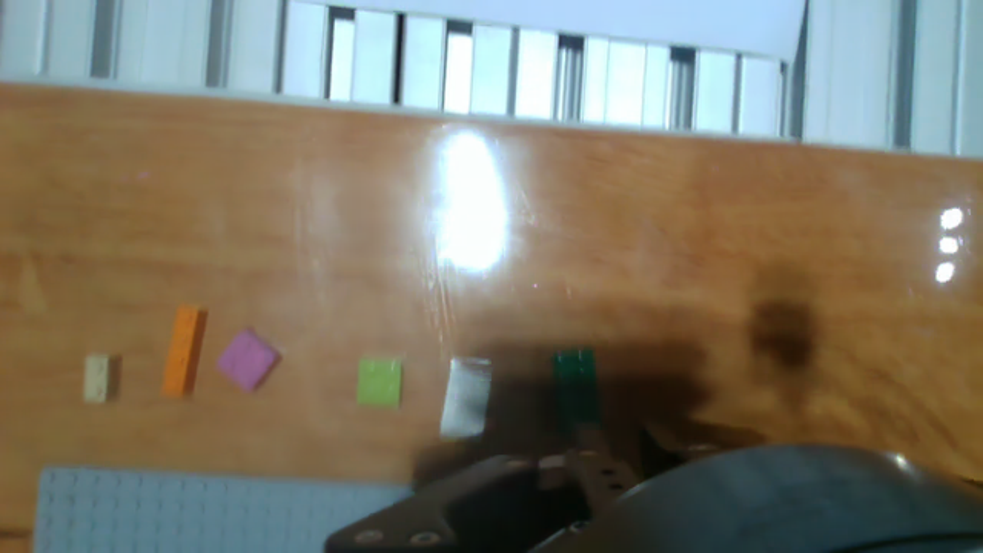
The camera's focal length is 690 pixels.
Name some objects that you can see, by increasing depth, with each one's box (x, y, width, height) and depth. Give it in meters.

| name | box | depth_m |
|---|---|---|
| white block | [83, 355, 28, 49] | 0.255 |
| purple block | [218, 329, 60, 63] | 0.256 |
| orange block | [161, 304, 46, 94] | 0.257 |
| lime green block | [356, 359, 45, 50] | 0.260 |
| gray studded baseplate | [34, 467, 378, 86] | 0.261 |
| white block | [46, 0, 49, 78] | 0.271 |
| white block | [227, 0, 54, 92] | 0.275 |
| white block | [281, 0, 48, 98] | 0.276 |
| white block | [352, 11, 44, 93] | 0.277 |
| white block | [399, 15, 46, 96] | 0.277 |
| white block | [472, 25, 41, 90] | 0.278 |
| white block | [515, 29, 43, 91] | 0.278 |
| white block | [582, 37, 28, 86] | 0.279 |
| white block | [605, 41, 42, 85] | 0.279 |
| white block | [444, 32, 29, 82] | 0.279 |
| white block | [642, 45, 28, 84] | 0.279 |
| white block | [693, 51, 43, 83] | 0.280 |
| white block | [737, 57, 45, 80] | 0.281 |
| white block | [911, 0, 49, 155] | 0.284 |

